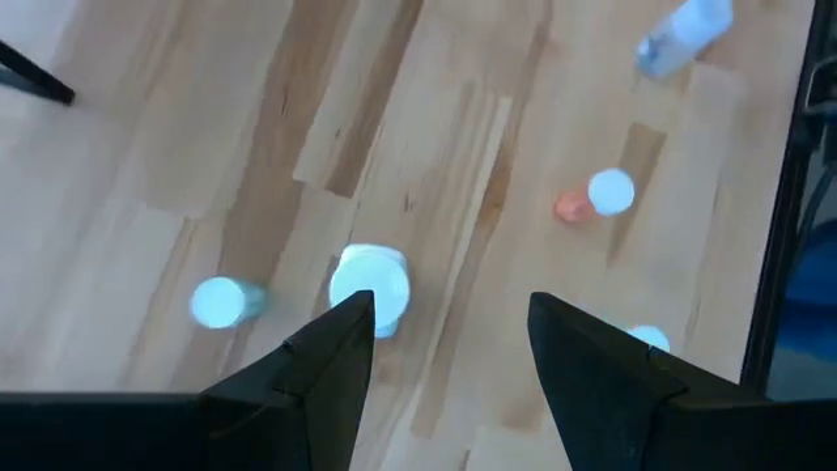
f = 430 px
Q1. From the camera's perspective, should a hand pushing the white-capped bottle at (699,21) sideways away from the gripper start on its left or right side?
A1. left

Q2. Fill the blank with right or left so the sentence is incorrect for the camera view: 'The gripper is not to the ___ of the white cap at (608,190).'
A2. left

